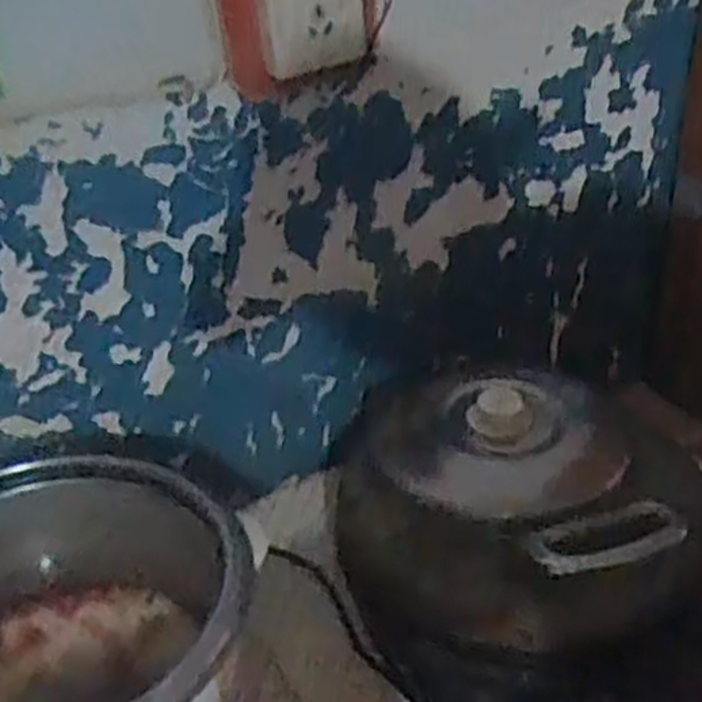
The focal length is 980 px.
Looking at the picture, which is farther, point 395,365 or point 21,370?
point 395,365

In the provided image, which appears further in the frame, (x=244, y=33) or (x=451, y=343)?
(x=451, y=343)

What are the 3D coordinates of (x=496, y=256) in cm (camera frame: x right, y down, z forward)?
(16.1, -10.4, 108.2)

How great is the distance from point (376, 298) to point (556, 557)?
0.389 metres

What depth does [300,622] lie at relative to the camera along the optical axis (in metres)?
0.898

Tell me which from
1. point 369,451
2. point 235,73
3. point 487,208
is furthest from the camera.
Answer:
point 487,208

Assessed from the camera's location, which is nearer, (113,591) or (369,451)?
(113,591)

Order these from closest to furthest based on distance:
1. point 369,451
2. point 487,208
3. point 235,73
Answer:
point 235,73, point 369,451, point 487,208

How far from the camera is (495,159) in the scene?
102.1cm

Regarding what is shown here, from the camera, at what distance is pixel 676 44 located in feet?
3.483

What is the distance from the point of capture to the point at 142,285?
0.876m

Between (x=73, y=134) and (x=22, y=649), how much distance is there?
0.398m

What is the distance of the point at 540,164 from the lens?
1053mm

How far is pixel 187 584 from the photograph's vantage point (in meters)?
0.794

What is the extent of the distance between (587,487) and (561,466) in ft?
0.092

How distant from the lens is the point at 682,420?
3.552 feet

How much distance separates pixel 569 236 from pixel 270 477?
431 mm

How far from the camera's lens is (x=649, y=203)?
1170mm

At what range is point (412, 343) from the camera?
1.073 m

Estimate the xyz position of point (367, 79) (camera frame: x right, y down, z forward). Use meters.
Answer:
(0.015, -0.243, 0.874)

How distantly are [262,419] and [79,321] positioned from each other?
9.34 inches

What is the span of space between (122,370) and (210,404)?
10.9 cm

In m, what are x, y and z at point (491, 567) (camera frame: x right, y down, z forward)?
(0.111, 0.171, 0.780)
